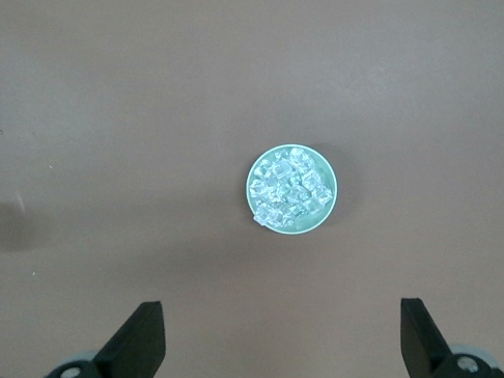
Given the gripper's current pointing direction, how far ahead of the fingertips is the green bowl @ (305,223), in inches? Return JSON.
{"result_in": 17.3}
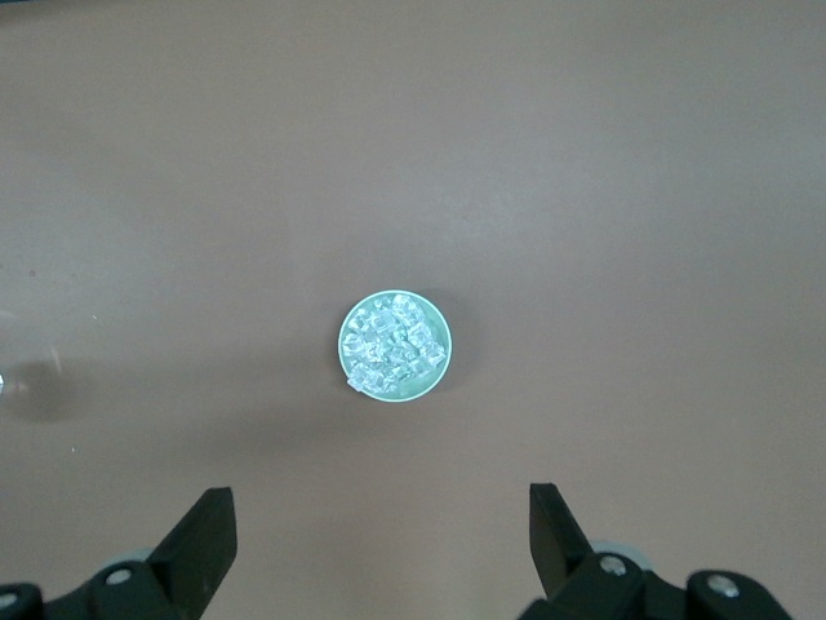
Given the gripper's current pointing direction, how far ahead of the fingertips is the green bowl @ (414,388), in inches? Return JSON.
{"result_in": 17.2}
